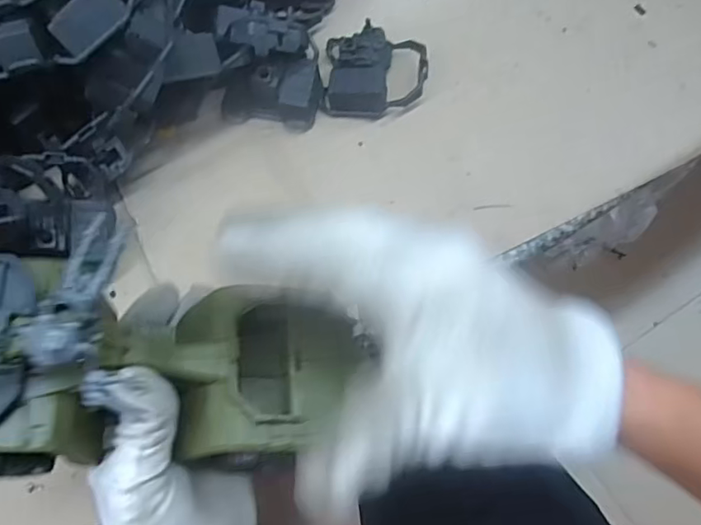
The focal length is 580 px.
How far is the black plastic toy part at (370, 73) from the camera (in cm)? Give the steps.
Opposite edges: (330, 69), (428, 69)
True span ~ 7.2 cm
Apparent span = 428 - 330 = 98 px
Distance from the camera = focal length * true span / apparent span = 580 * 7.2 / 98 = 42.6 cm
